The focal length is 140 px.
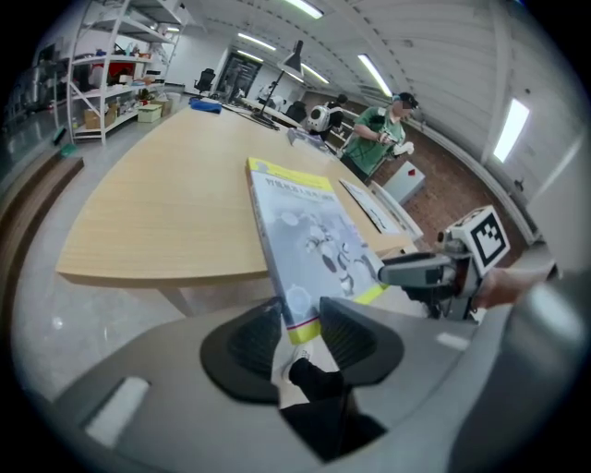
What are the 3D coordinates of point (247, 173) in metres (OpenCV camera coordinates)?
(-0.079, -0.092, 0.205)

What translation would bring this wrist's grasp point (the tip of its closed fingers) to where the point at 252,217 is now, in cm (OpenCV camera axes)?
(-5.8, -6.9, 4.3)

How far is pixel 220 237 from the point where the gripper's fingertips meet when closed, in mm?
91

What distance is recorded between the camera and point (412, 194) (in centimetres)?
257.5

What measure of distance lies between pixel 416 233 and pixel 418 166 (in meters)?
2.715

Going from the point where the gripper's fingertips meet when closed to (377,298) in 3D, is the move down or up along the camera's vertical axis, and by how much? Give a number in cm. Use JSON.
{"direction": "down", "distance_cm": 70.1}

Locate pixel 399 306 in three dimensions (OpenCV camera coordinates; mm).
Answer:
(1361, 1002, 1479)

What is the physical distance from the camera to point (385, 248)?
310 mm

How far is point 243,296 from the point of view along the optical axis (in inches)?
28.73

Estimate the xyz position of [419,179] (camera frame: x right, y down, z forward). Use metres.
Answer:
(2.445, -1.029, 2.158)

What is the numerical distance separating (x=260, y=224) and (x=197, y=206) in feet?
0.230

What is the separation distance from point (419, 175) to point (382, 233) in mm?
3049

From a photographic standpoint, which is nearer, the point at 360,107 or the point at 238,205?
the point at 238,205

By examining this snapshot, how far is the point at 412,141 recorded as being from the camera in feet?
8.476

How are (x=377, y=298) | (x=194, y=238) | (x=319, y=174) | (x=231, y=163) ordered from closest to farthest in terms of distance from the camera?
(x=194, y=238)
(x=231, y=163)
(x=319, y=174)
(x=377, y=298)

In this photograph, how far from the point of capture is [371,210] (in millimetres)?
431

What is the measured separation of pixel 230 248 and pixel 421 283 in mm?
204

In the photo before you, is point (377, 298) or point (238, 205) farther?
point (377, 298)

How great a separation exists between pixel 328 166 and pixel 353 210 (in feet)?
1.043

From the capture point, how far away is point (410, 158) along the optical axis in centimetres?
267.8

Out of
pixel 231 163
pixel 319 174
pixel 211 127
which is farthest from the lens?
pixel 319 174

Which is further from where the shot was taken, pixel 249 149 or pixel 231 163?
pixel 249 149

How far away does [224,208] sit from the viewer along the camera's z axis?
0.143 meters

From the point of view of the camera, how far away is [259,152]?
0.301 meters

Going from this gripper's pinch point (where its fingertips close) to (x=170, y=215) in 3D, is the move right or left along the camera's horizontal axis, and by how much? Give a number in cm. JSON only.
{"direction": "left", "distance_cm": 12.5}

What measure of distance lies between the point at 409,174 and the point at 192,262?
3478mm

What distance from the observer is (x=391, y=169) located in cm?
306.5
